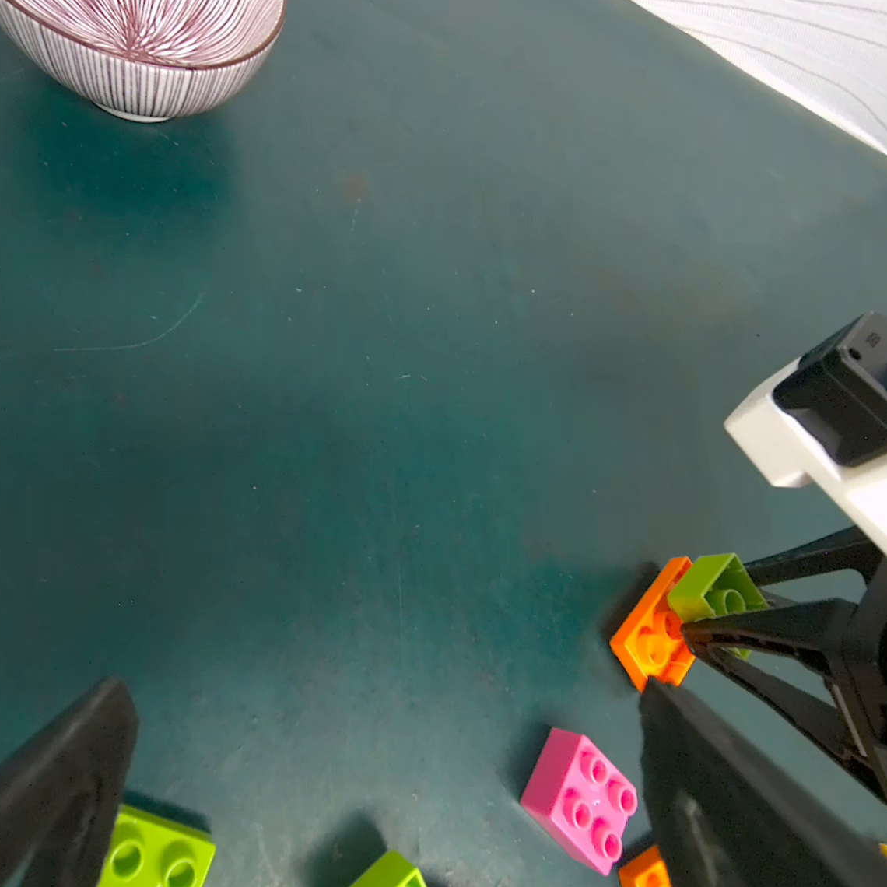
Operator: fingertips—the square lime green lego brick at x=158, y=863 distance in millimeters? Digits only.
Robot: 109
Operator: Is the gripper going to be short of the orange oblong lego brick at x=650, y=649 even after moving 200mm in the direction it points?
Robot: No.
Operator: In which direction and by how much should the end effector translate sideways to align with the orange oblong lego brick at x=650, y=649 in millimeters? Digits only. Count right as positive.
Robot: 119
